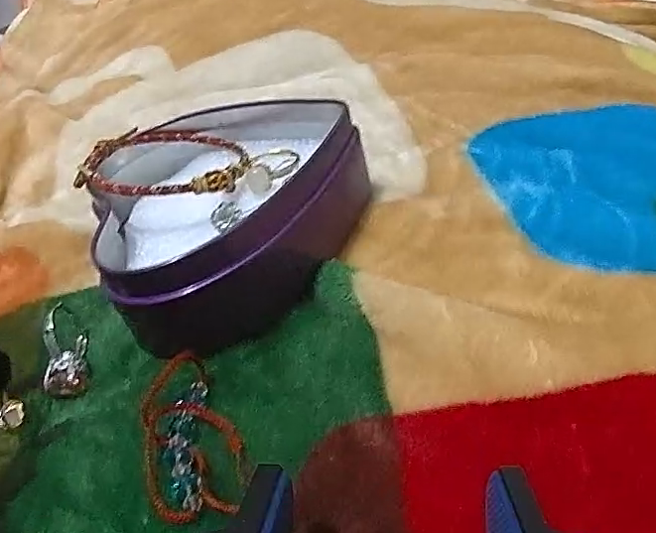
Relative to the camera, the surface at (125, 215) sits at a depth of 7.7 inches.
Relative to the camera, the surface at (153, 151) sits at a depth of 9.4 inches.
Relative to the camera, the surface at (36, 291) sits at a depth of 8.9 inches.
Relative to the camera, the surface at (158, 250) sits at a depth of 7.2 inches.
